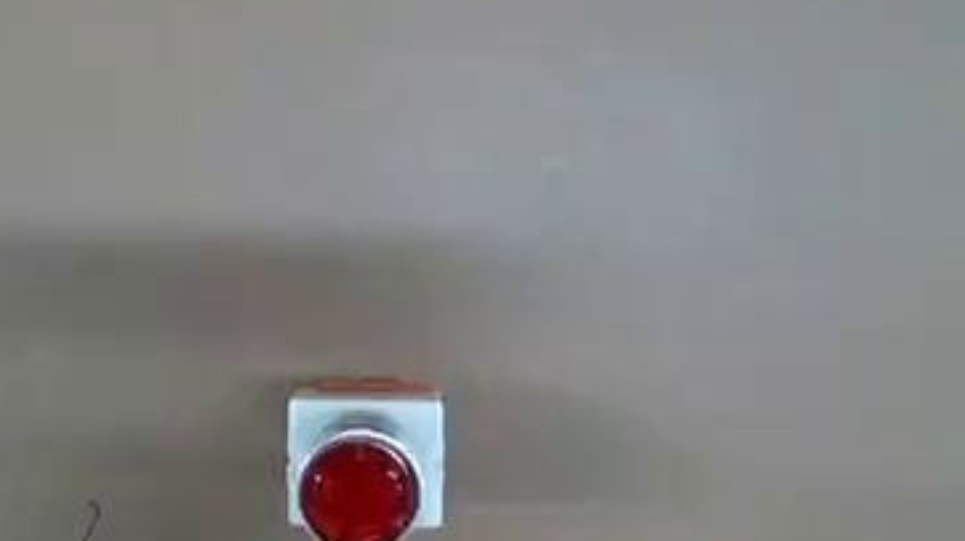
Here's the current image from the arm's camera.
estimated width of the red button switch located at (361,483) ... 1 in
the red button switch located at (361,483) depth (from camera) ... 8 in
